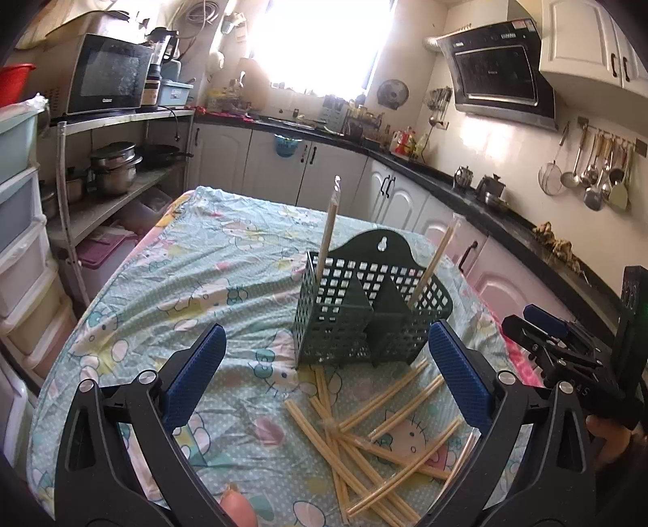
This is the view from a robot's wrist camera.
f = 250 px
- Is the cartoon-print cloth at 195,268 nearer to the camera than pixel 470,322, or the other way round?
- the cartoon-print cloth at 195,268
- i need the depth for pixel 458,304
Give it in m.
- about 0.484 m
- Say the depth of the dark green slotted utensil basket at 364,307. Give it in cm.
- about 24.5 cm
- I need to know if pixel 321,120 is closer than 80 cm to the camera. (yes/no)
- no
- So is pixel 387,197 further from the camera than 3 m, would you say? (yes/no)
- no
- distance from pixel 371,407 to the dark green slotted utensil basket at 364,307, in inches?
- about 4.6 in
